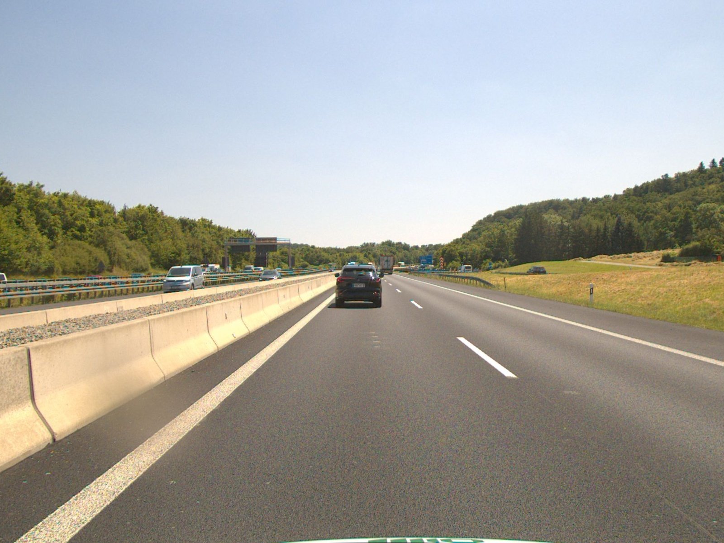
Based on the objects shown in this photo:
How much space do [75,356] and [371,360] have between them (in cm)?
570

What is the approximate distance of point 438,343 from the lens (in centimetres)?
1487

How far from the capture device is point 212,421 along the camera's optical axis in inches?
289

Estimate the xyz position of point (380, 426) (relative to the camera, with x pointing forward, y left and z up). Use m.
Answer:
(7.07, -0.18, -1.43)

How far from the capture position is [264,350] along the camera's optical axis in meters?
13.6

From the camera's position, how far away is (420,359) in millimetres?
12322

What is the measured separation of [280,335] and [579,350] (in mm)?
6454

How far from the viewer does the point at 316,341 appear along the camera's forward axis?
606 inches

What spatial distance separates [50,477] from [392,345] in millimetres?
9437

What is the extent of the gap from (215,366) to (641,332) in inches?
428

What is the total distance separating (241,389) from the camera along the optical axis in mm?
9271

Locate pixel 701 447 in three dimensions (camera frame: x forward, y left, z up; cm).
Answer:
(616, -290, -144)

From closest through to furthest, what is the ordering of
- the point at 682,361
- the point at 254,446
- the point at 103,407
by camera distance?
the point at 254,446, the point at 103,407, the point at 682,361

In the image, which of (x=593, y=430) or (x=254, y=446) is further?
(x=593, y=430)

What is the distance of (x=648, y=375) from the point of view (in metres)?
10.5

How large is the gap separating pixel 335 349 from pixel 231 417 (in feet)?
20.2

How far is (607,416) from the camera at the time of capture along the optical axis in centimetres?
760

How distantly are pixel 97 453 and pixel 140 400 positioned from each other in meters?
2.33

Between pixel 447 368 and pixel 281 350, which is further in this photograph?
pixel 281 350

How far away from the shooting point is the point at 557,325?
63.6ft

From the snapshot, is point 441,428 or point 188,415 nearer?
point 441,428

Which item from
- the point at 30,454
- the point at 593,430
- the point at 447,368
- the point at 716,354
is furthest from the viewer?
the point at 716,354

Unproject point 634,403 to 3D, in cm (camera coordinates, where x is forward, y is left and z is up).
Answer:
(836, -315, -145)
